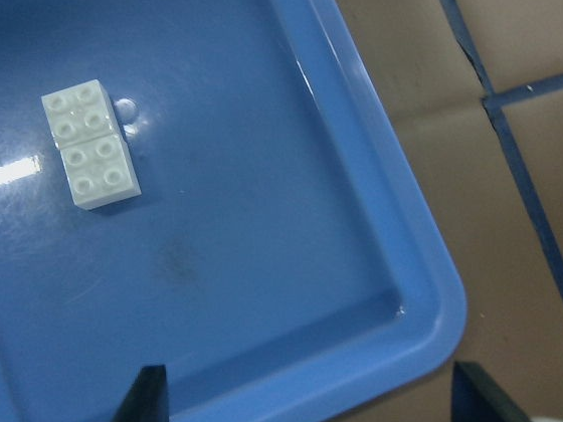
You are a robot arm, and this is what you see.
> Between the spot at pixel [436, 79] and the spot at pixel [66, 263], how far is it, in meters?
0.242
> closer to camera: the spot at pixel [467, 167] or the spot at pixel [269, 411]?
spot at pixel [269, 411]
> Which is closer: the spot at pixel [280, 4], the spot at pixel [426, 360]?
spot at pixel [426, 360]
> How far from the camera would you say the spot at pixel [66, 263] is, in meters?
0.255
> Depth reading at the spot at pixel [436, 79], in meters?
0.285
